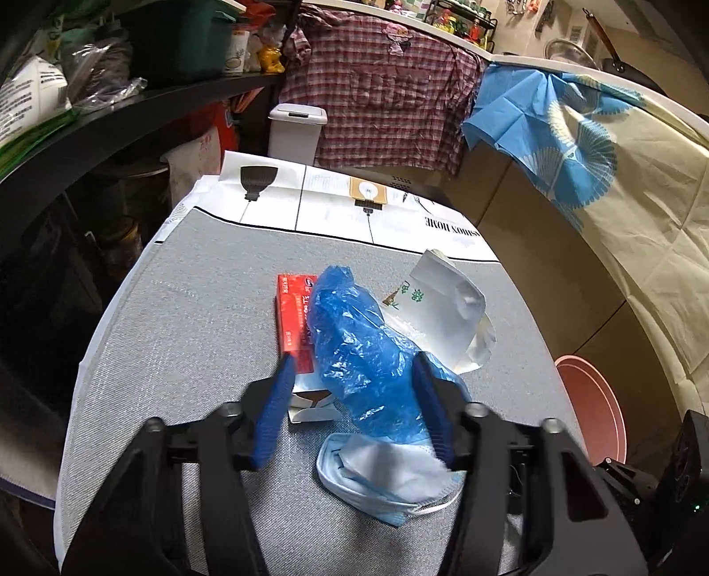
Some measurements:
Q1. The spot at x=515, y=277 to the spot at x=336, y=231, how far? Use inches. Roughly is fine.
A1. 25 inches

Q2. the spot at x=435, y=97 or the spot at x=140, y=272 nearer to camera
A2. The spot at x=140, y=272

Q3. How far from the camera would you say the spot at x=515, y=277 is? Use inches. Roughly is fine.
A3. 28 inches

Q4. What's the 3D distance the spot at x=140, y=272 to the spot at x=382, y=64? Use inches. Roughly is fine.
A4. 42 inches

